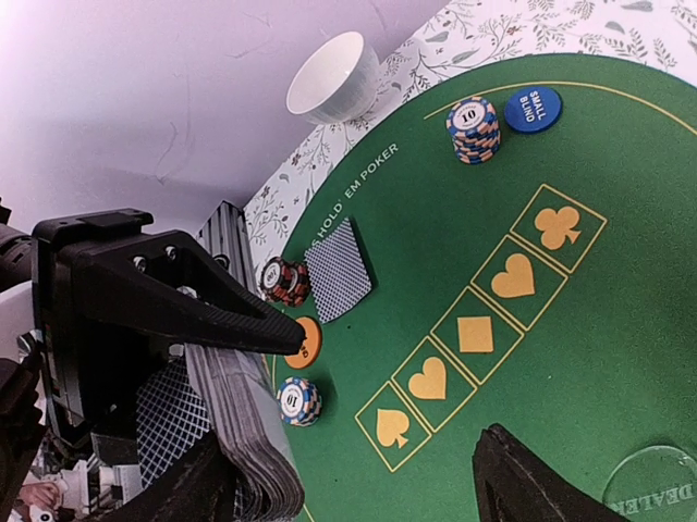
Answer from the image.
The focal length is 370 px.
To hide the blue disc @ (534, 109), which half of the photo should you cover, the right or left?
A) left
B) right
B) right
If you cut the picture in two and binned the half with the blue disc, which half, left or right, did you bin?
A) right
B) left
A) right
